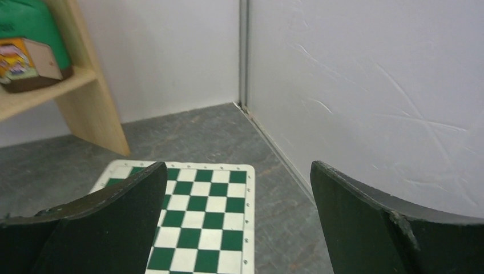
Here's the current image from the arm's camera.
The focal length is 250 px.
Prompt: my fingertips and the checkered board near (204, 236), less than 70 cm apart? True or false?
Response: true

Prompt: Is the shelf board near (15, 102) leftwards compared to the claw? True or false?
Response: true

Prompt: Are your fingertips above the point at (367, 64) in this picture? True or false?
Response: False.

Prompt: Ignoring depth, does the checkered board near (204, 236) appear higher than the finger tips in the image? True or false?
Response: False.

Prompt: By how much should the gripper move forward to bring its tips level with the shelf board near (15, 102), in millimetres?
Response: Roughly 193 mm ahead of the tips.

